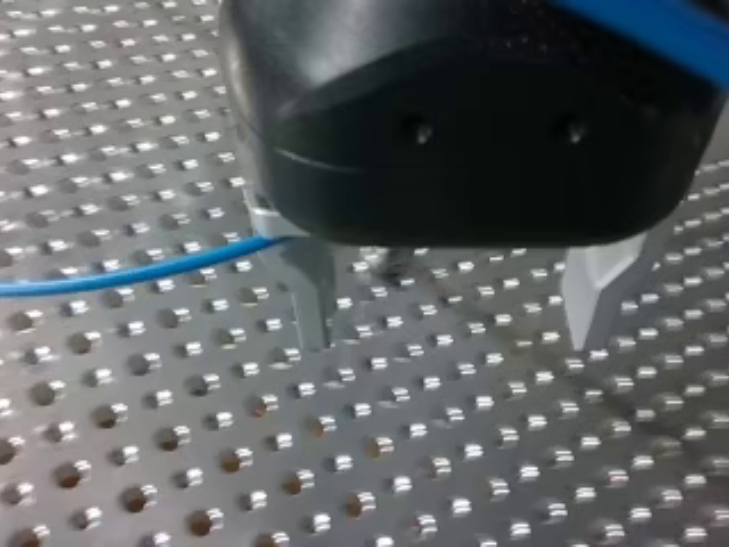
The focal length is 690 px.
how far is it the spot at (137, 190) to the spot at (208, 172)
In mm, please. 29 mm.
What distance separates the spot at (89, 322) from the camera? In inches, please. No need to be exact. 9 in.
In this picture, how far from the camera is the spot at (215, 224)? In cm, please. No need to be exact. 27 cm.
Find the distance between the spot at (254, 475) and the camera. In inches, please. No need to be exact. 8 in.
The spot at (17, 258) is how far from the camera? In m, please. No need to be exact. 0.24 m.
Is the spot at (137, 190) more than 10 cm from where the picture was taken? Yes.
